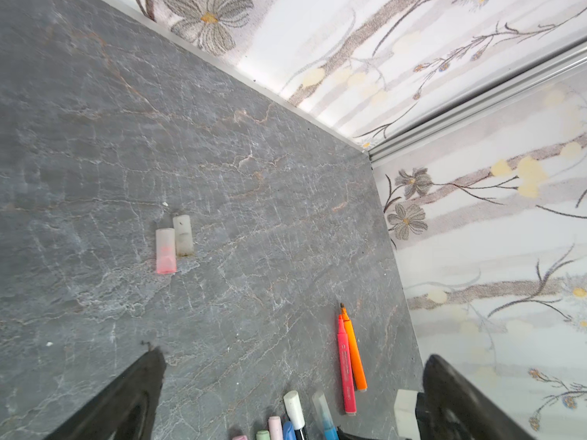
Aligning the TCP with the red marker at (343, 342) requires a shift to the right.
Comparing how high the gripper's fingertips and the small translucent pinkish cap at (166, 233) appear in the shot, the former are lower.
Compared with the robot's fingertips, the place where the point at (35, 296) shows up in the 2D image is higher.
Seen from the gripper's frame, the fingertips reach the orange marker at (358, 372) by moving 10 cm right, 28 cm down and 19 cm forward.
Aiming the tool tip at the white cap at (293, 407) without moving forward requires 0 cm right and 21 cm down.
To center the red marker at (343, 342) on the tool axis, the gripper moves 8 cm right and 24 cm down.
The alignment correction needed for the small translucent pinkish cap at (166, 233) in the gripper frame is 11 cm left and 3 cm down.
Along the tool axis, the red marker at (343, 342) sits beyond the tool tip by 20 cm.
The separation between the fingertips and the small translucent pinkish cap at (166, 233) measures 18 cm.
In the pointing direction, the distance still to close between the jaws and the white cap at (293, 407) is 11 cm.
